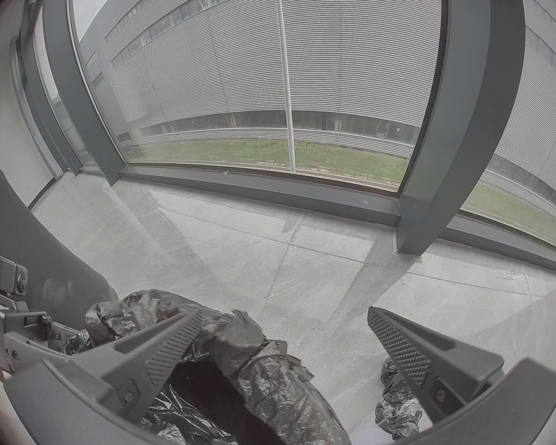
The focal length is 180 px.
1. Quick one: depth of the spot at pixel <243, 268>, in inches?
About 15.9 in.
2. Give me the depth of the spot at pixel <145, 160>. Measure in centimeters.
Roughly 76.8 cm.
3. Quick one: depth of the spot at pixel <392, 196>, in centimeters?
The camera is 43.4 cm from the spot at pixel <392, 196>.
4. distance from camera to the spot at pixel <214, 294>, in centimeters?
About 36.7 cm from the camera.
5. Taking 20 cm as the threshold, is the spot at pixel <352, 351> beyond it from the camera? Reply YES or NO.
YES
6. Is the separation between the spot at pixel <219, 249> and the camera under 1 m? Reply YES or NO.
YES
